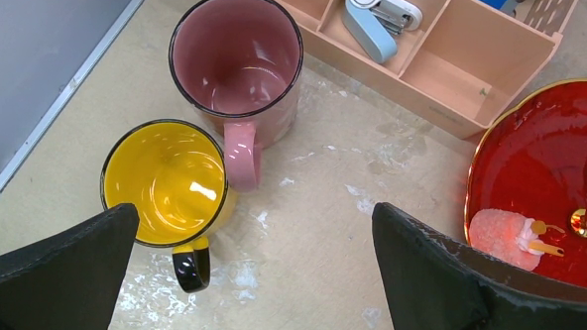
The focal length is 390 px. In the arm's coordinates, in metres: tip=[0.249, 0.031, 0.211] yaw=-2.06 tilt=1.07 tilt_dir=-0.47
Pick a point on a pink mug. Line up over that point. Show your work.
Pink mug: pixel (235, 52)
Spot straight below the gripper: (268, 228)
Offset right in the picture ≈ -0.026 m
Offset up in the picture ≈ 0.140 m
Picture right, in the arm's axes = (cos(yaw), sin(yaw)) = (cos(-2.06), sin(-2.06)) = (-0.470, -0.883)
Picture up, in the arm's axes = (-sin(yaw), cos(yaw)) = (0.883, -0.470)
Move = offset right * picture right + offset up * picture up = -0.026 * (-0.470, -0.883) + 0.140 * (0.883, -0.470) = (0.136, -0.043) m
Target = tip + move = (0.249, 0.031) + (0.136, -0.043) = (0.385, -0.012) m
Length of the move = sqrt(0.136^2 + (-0.043)^2) = 0.143 m
Lined up before the move (within 0.02 m)? 0.143 >= 0.02, so no
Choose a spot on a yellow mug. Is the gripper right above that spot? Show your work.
Yellow mug: pixel (165, 165)
Spot straight below the gripper: (268, 228)
Offset right in the picture ≈ -0.090 m
Offset up in the picture ≈ 0.053 m
Picture right, in the arm's axes = (cos(yaw), sin(yaw)) = (cos(-2.06), sin(-2.06)) = (-0.470, -0.883)
Picture up, in the arm's axes = (-sin(yaw), cos(yaw)) = (0.883, -0.470)
Move = offset right * picture right + offset up * picture up = -0.090 * (-0.470, -0.883) + 0.053 * (0.883, -0.470) = (0.089, 0.055) m
Target = tip + move = (0.249, 0.031) + (0.089, 0.055) = (0.338, 0.086) m
Length of the move = sqrt(0.089^2 + 0.055^2) = 0.105 m
Lined up (within 0.02 m)? 0.105 >= 0.02, so no
